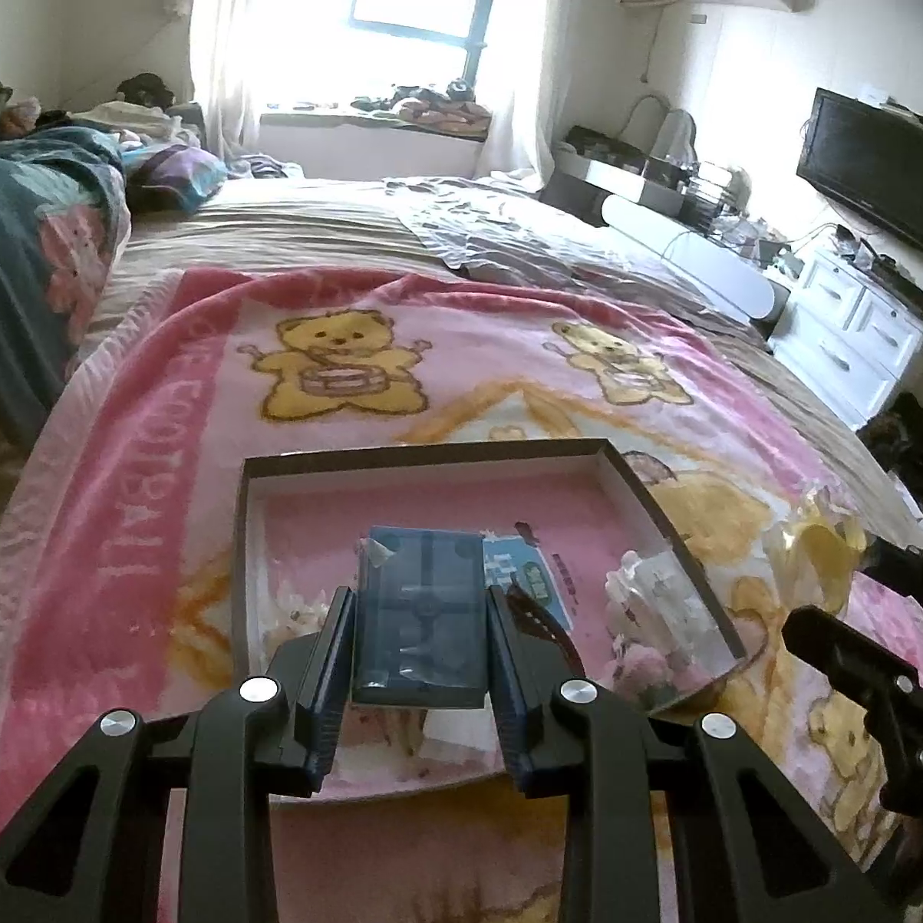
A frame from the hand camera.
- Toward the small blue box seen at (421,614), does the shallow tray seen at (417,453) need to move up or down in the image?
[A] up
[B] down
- B
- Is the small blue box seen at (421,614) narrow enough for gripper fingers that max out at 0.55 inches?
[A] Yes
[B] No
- B
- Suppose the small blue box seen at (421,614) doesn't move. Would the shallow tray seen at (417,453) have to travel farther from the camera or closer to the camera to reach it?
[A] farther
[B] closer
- B
